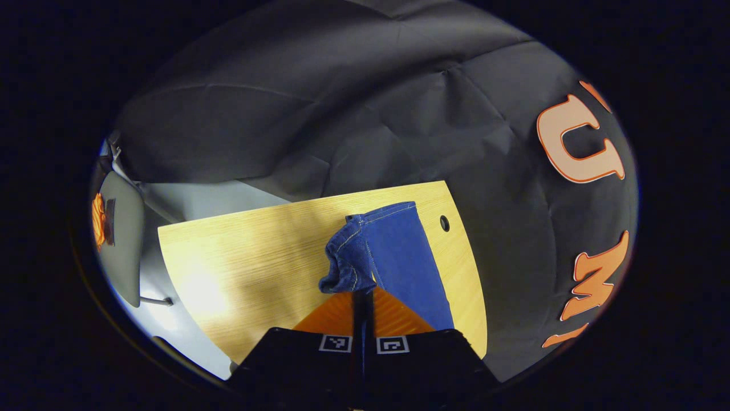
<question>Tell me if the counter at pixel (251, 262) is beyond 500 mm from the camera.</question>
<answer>nope</answer>
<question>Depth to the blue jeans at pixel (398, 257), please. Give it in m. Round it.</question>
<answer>approx. 0.35 m</answer>
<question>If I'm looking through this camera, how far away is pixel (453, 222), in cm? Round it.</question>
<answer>approx. 57 cm</answer>
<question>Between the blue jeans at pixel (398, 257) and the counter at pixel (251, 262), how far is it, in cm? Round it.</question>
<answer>approx. 27 cm</answer>
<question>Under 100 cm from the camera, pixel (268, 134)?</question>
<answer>yep</answer>
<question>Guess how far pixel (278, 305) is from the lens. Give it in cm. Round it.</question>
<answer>approx. 19 cm</answer>
